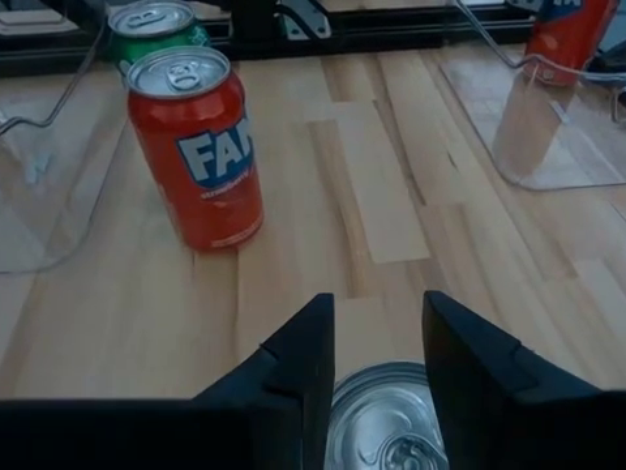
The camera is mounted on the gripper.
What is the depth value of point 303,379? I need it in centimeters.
Close to 6.3 cm.
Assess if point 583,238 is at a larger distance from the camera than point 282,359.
Yep.
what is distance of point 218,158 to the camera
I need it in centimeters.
Maybe 24.0 cm.
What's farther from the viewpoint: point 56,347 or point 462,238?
The farther one is point 462,238.
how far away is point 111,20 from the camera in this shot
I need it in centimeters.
Depth: 27.6 cm.
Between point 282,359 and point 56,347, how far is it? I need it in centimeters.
Best guess: 24.5 cm.
